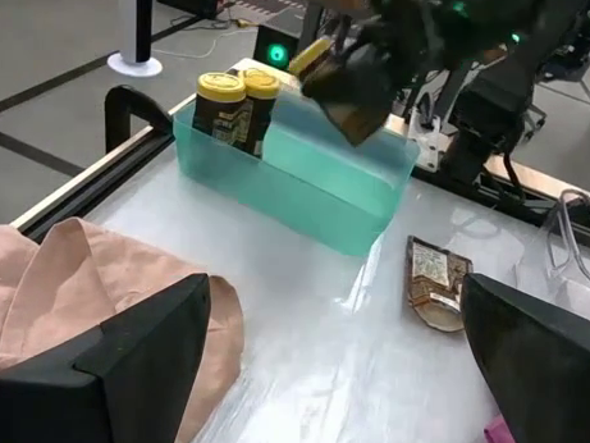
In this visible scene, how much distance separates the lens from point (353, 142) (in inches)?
14.20

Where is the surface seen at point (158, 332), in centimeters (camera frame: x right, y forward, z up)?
(-2.4, 7.4, -2.0)

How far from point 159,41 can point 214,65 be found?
1.440 feet

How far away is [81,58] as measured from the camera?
238.8 centimetres

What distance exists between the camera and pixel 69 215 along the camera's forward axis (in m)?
0.379

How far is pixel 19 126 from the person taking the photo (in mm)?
1817

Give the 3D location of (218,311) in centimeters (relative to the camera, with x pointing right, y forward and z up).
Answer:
(-6.2, 33.7, -7.3)

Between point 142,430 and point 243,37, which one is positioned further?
point 243,37

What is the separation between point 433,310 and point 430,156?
290mm

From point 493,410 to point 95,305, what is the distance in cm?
33.7

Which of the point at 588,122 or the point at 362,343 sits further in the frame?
the point at 588,122

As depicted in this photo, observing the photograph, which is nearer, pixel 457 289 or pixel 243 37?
pixel 457 289

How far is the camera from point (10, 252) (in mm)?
320

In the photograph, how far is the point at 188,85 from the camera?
2.459 meters

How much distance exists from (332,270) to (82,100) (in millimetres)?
2088

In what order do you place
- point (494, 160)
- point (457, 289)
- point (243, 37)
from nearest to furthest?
point (457, 289) → point (494, 160) → point (243, 37)

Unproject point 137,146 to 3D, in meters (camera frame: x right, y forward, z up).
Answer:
(-0.179, 0.475, 0.085)

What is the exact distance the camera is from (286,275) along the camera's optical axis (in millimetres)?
405

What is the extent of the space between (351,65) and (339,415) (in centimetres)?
26.9

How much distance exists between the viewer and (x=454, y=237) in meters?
0.518

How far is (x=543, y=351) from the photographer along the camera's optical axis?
0.243 feet

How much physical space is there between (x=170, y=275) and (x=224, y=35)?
10.615 ft

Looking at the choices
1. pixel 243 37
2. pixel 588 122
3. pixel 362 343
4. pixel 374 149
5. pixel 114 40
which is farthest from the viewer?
pixel 588 122
